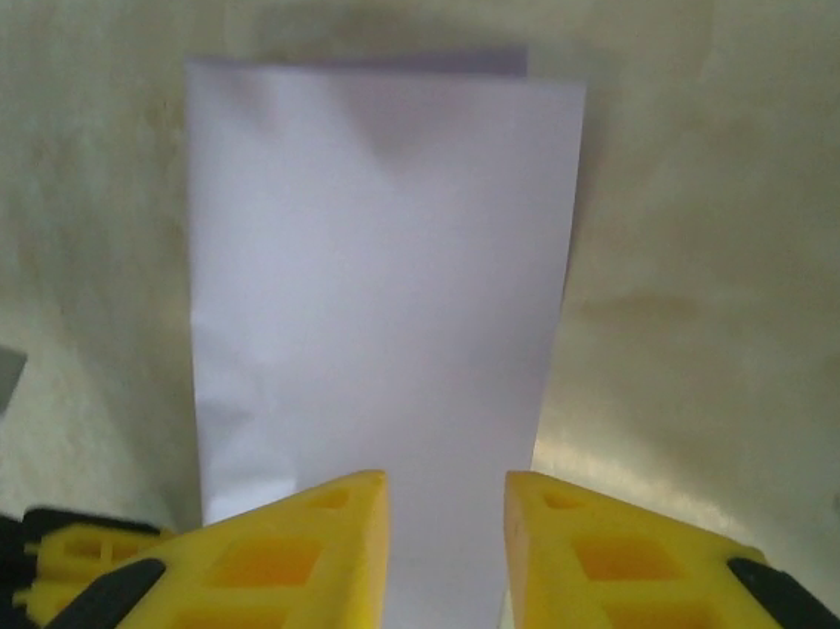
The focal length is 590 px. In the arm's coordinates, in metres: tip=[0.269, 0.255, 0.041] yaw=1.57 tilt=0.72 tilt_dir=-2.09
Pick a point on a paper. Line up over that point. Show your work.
Paper: pixel (380, 215)
Spot straight below the gripper: (540, 439)
Offset right in the picture ~ -0.039 m
Offset up in the picture ~ 0.045 m
Picture right, in the arm's axes = (cos(yaw), sin(yaw)) = (cos(1.57), sin(1.57)) = (0.001, 1.000)
Picture up, in the arm's axes = (-sin(yaw), cos(yaw)) = (-1.000, 0.001)
Move = offset right * picture right + offset up * picture up = -0.039 * (0.001, 1.000) + 0.045 * (-1.000, 0.001) = (-0.045, -0.039) m
Goal = tip + move = (0.269, 0.255) + (-0.045, -0.039) = (0.224, 0.216) m
Length of the move = sqrt((-0.045)**2 + (-0.039)**2) = 0.060 m
Already lined up (within 0.02 m)? 0.060 >= 0.02, so no
